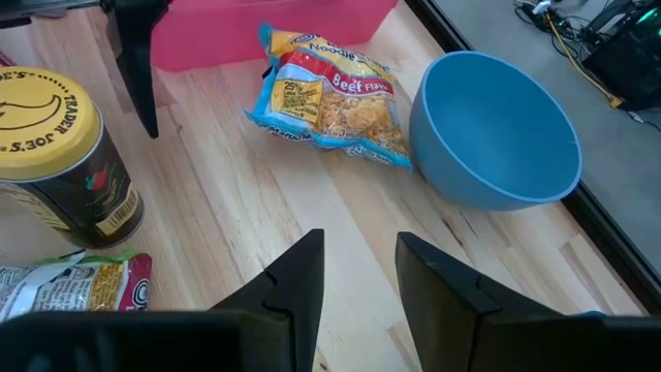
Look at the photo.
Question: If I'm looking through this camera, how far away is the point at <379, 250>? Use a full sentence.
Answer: The scene depth at the point at <379, 250> is 27.0 centimeters.

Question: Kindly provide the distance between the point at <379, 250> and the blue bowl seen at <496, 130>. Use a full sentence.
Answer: The straight-line distance between the point at <379, 250> and the blue bowl seen at <496, 130> is 18.0 centimeters.

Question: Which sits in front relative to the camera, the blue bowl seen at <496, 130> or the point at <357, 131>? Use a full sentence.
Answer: Of the blue bowl seen at <496, 130> and the point at <357, 131>, nearest the camera position is the point at <357, 131>.

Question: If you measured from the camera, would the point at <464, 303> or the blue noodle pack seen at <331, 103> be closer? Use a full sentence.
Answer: Of the blue noodle pack seen at <331, 103> and the point at <464, 303>, the one nearer the lens is the point at <464, 303>.

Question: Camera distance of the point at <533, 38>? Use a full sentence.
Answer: The point at <533, 38> lies at roughly 231.6 centimeters from the camera.

